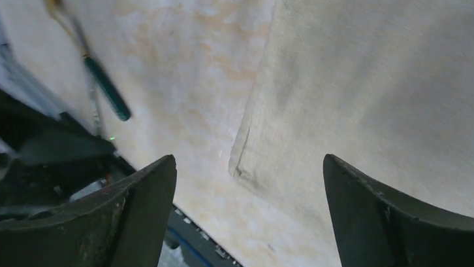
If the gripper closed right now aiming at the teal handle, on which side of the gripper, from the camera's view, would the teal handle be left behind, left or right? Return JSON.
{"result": "left"}
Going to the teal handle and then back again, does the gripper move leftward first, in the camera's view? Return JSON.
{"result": "yes"}
